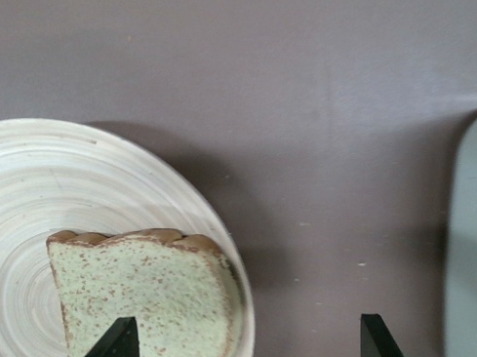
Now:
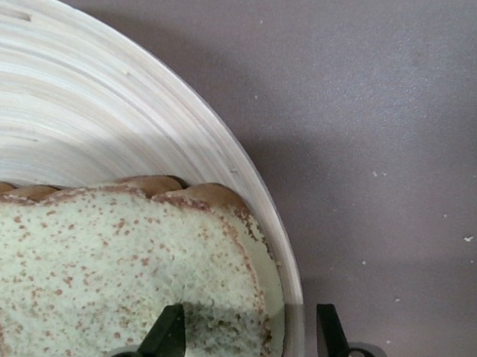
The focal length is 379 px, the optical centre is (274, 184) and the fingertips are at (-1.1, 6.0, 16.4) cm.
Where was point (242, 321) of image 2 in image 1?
[216, 315]
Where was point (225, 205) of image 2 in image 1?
[207, 249]
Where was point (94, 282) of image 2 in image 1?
[128, 293]
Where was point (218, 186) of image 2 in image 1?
[202, 237]
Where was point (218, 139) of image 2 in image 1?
[203, 211]
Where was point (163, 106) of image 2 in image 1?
[171, 191]
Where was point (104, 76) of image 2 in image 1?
[137, 173]
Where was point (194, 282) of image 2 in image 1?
[189, 292]
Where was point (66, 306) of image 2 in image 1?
[110, 308]
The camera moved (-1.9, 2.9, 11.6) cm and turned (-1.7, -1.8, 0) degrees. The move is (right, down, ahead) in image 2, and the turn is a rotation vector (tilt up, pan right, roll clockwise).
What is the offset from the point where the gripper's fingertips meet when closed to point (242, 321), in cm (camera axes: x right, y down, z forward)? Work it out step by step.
Match in image 1: (216, 315)
Lens distortion: small
Corrected for the turn = (216, 315) rotated by (1.7, 1.8, 0) degrees = (229, 302)
Parallax in y = 302 − 321 = -19 px
Pixels from centre = 302 − 184 = 118 px
Depth = (focal length × move down − pixels from centre × move ahead) ÷ parallax = (379 × 2.9 − 118 × 11.6) ÷ (-19) = (1099.1 − 1368.8) ÷ (-19) = -269.7 ÷ (-19) = 14.2 cm
Right of the camera = (x − centre x) × depth ÷ focal length = (242 − 274) × 14.2 ÷ 379 = -1.2 cm
Down from the camera = (y − centre y) × depth ÷ focal length = (321 − 184) × 14.2 ÷ 379 = 5.1 cm
Offset = (right, down, depth) − fingertips = (-1.2, 5.1, 14.2) − (-1.1, 6.0, 16.4) = (-0.1, -0.9, -2.2) cm
Would closing now pinch that exact spot? maybe
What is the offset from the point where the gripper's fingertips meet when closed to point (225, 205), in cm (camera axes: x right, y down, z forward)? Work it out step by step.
Match in image 1: (207, 249)
Lens distortion: small
Corrected for the turn = (207, 249) rotated by (1.7, 1.8, 0) degrees = (219, 237)
Parallax in y = 237 − 205 = 32 px
Pixels from centre = 237 − 184 = 53 px
Depth = (focal length × move down − pixels from centre × move ahead) ÷ parallax = (379 × 2.9 − 53 × 11.6) ÷ 32 = (1099.1 − 614.8) ÷ 32 = 484.3 ÷ 32 = 15.1 cm
Right of the camera = (x − centre x) × depth ÷ focal length = (225 − 274) × 15.1 ÷ 379 = -2.0 cm
Down from the camera = (y − centre y) × depth ÷ focal length = (205 − 184) × 15.1 ÷ 379 = 0.8 cm
Offset = (right, down, depth) − fingertips = (-2.0, 0.8, 15.1) − (-1.1, 6.0, 16.4) = (-0.9, -5.2, -1.3) cm
Would closing now pinch that exact spot? no
